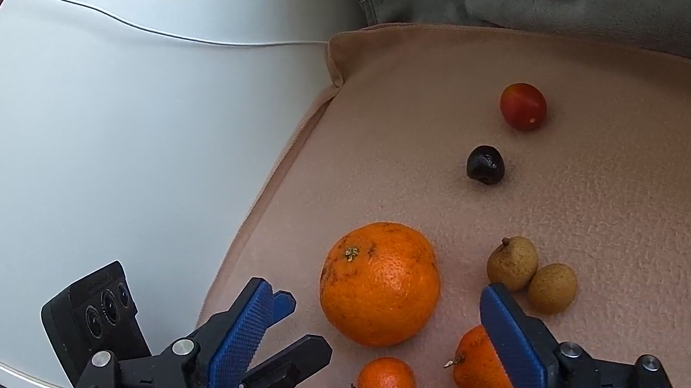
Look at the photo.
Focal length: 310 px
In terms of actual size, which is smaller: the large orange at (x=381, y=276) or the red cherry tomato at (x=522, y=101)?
red cherry tomato
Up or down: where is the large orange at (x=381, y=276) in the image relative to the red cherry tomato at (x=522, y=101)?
down
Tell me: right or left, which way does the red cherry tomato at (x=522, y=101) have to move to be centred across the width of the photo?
left
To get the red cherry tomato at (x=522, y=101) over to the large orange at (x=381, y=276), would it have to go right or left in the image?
left
